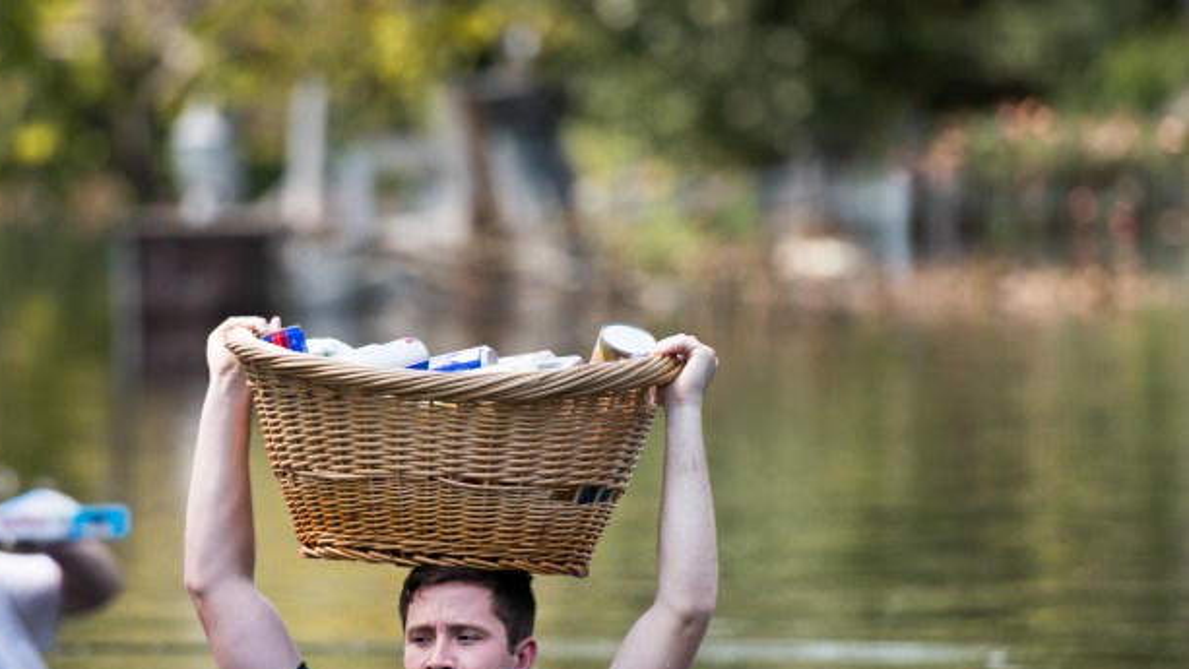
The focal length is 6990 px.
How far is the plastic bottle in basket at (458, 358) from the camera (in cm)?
1360.9
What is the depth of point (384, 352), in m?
13.781
